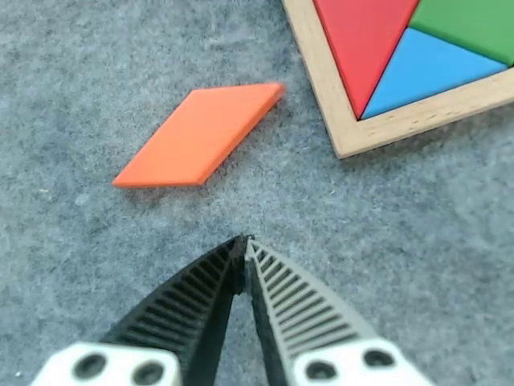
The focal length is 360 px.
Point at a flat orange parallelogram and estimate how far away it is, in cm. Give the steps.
Location: (197, 135)
Edge pixels: (173, 112), (225, 159)
Apparent span = √((225 - 173)² + (159 - 112)²) = 70 px
Real span ≈ 2.6 cm
Depth = focal length × real span / apparent span = 360 × 2.6 / 70 = 13.4 cm
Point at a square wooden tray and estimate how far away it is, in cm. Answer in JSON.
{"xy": [320, 72], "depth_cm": 12.6}
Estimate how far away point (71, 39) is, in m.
0.156
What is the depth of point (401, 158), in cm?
12.8
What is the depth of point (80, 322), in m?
0.145
